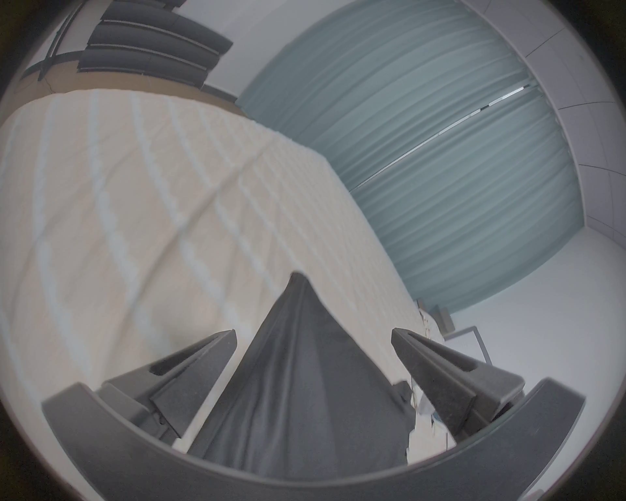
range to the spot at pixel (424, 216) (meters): 1.253
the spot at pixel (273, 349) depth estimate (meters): 0.176
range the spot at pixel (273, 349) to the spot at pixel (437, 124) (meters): 1.702
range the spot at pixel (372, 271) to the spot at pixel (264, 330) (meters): 0.540
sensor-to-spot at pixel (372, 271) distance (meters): 0.638
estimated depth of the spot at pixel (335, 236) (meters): 0.499
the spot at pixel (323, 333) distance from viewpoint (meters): 0.246
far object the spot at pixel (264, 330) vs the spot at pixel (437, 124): spot at pixel (437, 124)
